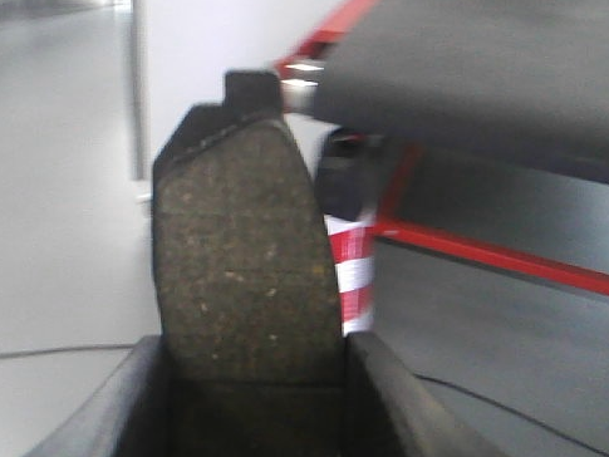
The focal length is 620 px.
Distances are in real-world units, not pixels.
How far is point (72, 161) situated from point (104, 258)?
58.8 centimetres

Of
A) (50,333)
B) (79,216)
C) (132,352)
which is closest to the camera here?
(132,352)

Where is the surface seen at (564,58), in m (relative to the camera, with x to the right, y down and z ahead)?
(0.387, -0.256, 0.963)

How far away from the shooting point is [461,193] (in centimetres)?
216.4

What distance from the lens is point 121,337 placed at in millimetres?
1510

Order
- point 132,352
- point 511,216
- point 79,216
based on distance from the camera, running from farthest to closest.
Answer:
1. point 511,216
2. point 79,216
3. point 132,352

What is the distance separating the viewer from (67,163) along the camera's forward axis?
2147 mm

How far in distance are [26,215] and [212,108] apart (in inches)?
76.86

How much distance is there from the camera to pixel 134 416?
9.2cm

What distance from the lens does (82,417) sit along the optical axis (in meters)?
0.088

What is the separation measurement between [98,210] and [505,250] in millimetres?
1210

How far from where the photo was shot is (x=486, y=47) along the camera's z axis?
39.27 inches

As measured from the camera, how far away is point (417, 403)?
0.093 metres

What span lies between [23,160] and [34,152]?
6.7 cm

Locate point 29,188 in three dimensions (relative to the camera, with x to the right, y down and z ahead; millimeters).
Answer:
(-912, -131, 2001)

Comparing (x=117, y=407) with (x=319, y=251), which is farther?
(x=319, y=251)

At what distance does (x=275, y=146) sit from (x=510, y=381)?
5.087 ft

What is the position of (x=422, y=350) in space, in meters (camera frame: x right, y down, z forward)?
(0.294, 0.308, 1.590)

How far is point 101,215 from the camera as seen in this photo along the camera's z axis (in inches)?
75.36

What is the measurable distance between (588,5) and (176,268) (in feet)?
4.160

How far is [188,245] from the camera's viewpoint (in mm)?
116

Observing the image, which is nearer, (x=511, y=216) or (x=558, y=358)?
(x=558, y=358)
